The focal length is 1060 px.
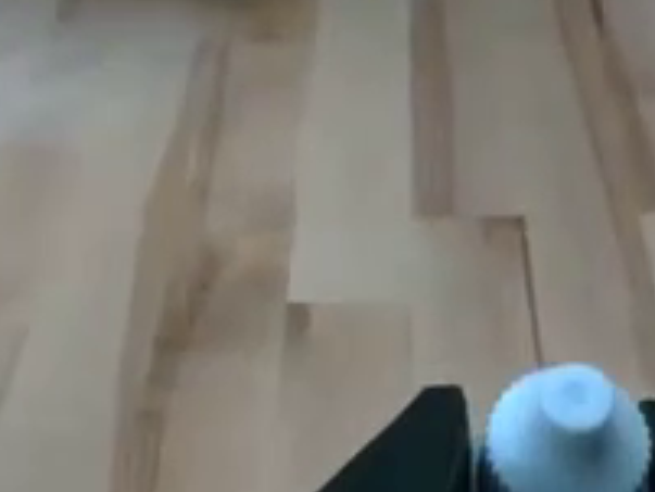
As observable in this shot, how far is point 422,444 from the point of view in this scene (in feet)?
0.302

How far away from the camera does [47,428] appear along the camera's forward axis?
347mm

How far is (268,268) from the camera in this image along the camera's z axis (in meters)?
0.393

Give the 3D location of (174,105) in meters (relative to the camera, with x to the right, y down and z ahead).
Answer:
(-0.065, -0.061, 0.473)

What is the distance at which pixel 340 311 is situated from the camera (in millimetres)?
374

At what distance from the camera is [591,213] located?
402 millimetres

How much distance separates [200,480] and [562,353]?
12.5cm

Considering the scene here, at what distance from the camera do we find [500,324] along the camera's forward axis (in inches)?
14.26

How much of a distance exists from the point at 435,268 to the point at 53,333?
0.443 ft

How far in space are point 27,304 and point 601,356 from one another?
0.202m

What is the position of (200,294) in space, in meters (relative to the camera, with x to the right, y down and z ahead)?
(-0.044, 0.018, 0.385)

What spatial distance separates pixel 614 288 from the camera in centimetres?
37.1

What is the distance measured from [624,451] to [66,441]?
0.916 ft

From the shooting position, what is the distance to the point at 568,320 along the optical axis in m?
0.361

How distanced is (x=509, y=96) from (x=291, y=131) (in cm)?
9.7

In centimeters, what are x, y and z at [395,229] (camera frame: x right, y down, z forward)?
(2.7, -0.6, 40.2)

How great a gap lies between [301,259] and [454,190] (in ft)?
0.227

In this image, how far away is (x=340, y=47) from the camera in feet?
1.635
